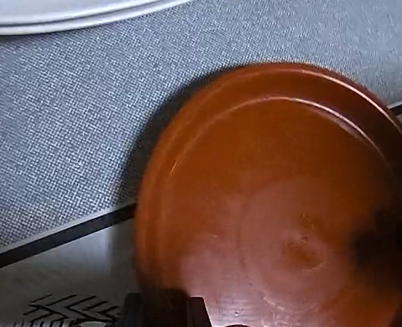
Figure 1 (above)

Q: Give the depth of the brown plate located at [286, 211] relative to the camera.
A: Estimated at 17.8 centimeters.
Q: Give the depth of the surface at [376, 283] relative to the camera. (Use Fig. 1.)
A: 18.6 centimeters or so.
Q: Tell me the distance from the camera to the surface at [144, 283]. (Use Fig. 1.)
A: 14.7 centimeters or so.
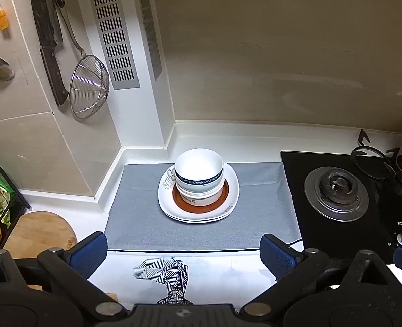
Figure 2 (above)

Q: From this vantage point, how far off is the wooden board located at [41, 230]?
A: Maybe 60.2 centimeters.
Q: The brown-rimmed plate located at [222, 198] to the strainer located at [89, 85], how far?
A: Roughly 41.6 centimeters in a straight line.
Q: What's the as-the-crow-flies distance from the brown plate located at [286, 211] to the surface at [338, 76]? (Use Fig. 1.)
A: The distance is about 6.0 centimeters.
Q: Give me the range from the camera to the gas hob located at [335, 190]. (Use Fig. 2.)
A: 61.6 centimeters, roughly.
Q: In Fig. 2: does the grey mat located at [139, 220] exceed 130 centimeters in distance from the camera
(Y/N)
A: N
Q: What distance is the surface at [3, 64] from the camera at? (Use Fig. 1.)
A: Around 15.4 centimeters.
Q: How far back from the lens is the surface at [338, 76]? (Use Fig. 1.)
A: The surface at [338, 76] sits about 18.5 centimeters away.
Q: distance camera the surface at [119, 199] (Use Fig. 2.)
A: About 68.1 centimeters.
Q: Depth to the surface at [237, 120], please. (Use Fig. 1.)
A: The camera is 17.6 centimeters from the surface at [237, 120].
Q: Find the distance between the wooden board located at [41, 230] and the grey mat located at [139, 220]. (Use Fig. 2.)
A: Best guess: 29.8 centimeters.
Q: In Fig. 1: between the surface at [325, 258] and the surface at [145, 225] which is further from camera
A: The surface at [325, 258].
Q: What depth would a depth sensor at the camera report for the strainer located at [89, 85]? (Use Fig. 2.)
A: 50.8 centimeters.
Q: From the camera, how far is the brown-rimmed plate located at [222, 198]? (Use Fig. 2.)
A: Looks like 63.1 centimeters.
